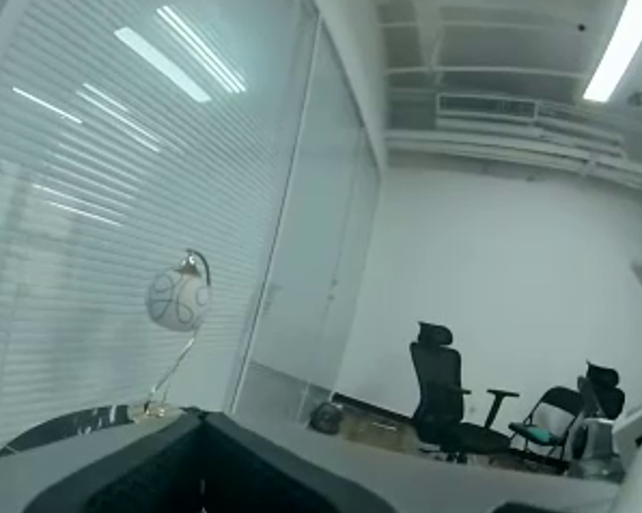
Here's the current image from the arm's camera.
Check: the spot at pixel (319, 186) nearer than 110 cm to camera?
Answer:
No
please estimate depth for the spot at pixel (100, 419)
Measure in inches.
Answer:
Roughly 20.7 in.
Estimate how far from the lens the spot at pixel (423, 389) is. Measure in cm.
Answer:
Close to 241.8 cm.
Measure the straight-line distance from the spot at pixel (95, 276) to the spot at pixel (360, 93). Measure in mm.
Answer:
roughly 2092 mm
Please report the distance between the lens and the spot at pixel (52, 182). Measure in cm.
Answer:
That's 41.8 cm.
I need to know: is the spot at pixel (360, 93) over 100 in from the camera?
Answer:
No
